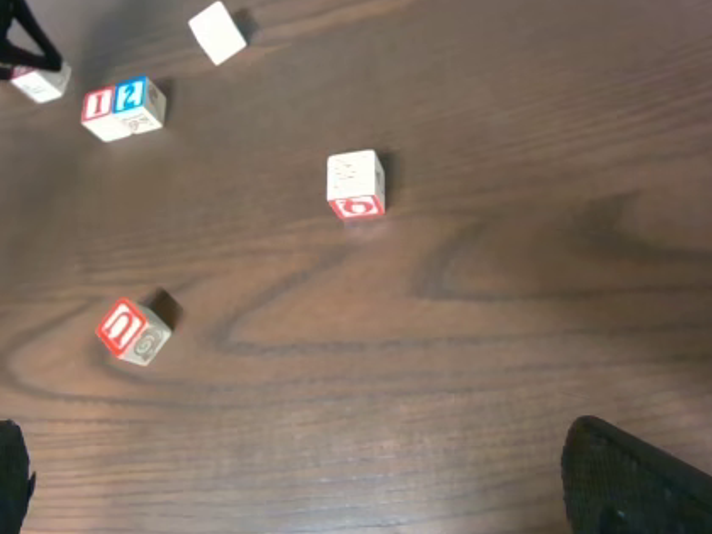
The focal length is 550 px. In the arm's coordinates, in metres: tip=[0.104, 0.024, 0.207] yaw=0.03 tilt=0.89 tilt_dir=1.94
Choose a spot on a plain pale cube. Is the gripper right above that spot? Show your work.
Plain pale cube: at (217, 34)
Going straight down, the gripper lands at: (448, 479)
Offset right in the picture ≈ -0.137 m
Offset up in the picture ≈ 0.324 m
Picture right, in the arm's axes = (cos(yaw), sin(yaw)) = (cos(0.03), sin(0.03)) = (1.000, 0.030)
Picture up, in the arm's axes = (-sin(yaw), cos(yaw)) = (-0.030, 1.000)
Move = offset right · picture right + offset up · picture up = -0.137 · (1.000, 0.030) + 0.324 · (-0.030, 1.000) = (-0.147, 0.320) m
Goal = tip + move = (0.104, 0.024) + (-0.147, 0.320) = (-0.043, 0.344) m
Length of the move = √((-0.147)² + 0.320²) = 0.352 m
Lined up (within 0.02 m)? 0.352 ≥ 0.02, so no
